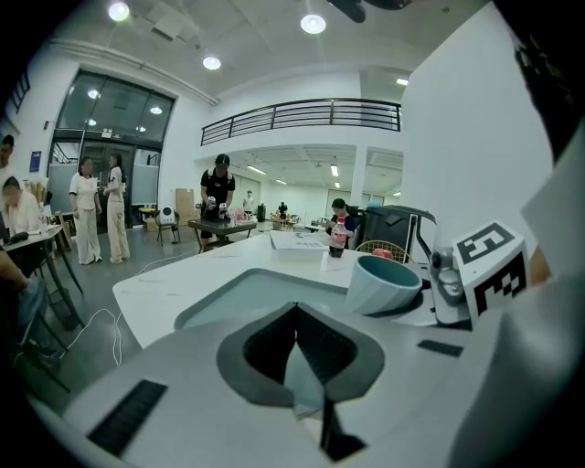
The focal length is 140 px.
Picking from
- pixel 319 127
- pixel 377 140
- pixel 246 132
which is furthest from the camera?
pixel 246 132

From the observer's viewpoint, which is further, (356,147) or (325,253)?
(356,147)

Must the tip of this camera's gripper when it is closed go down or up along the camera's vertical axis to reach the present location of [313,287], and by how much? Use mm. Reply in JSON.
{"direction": "down", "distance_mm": 67}

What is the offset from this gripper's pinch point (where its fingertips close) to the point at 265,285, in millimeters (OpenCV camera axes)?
(-70, 61, 190)

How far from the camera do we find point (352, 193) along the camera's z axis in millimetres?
2704

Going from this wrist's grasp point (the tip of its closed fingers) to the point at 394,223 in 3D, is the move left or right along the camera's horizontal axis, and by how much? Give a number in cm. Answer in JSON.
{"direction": "right", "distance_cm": 87.6}

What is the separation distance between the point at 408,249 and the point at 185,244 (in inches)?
139.19

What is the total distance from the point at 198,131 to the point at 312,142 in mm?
4349

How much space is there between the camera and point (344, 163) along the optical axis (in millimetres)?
3594

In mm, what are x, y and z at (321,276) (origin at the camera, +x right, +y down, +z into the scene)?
(79, 116, 374)

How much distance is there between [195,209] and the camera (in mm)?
4307

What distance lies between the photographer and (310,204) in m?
5.402

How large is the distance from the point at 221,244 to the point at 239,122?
4.027 m

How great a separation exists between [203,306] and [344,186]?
5.734m

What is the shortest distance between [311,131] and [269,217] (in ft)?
13.246

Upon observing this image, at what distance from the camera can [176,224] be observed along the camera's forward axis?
2.365 meters

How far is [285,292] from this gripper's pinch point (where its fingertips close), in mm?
188

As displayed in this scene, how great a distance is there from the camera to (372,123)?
2254mm

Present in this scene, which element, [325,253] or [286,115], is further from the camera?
[286,115]

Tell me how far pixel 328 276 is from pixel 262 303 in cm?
20.8

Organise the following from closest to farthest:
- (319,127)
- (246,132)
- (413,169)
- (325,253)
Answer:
(325,253)
(413,169)
(319,127)
(246,132)

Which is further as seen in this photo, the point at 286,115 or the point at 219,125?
the point at 219,125

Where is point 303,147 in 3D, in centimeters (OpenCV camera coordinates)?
(24.0, -209.6, 297.1)

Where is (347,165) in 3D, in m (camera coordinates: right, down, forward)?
(1.631, -2.069, 3.704)

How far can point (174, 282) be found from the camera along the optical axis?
245mm

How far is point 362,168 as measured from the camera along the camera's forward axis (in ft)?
8.195

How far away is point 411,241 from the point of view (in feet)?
3.330
